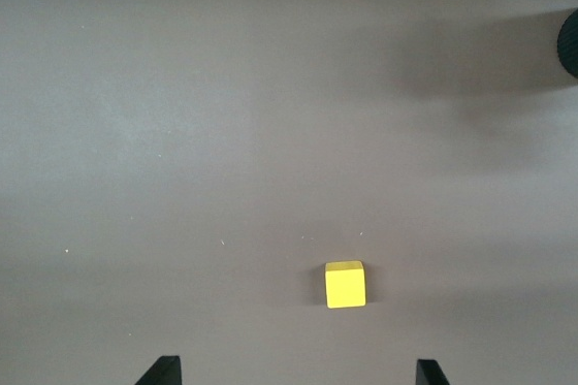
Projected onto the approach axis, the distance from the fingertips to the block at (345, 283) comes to 337 mm.
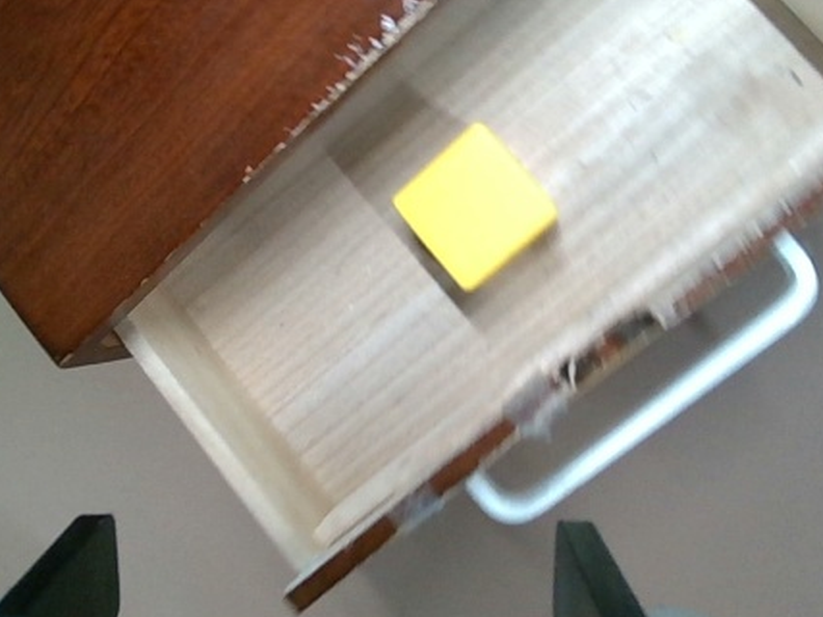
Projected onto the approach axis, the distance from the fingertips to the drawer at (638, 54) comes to 182 mm.
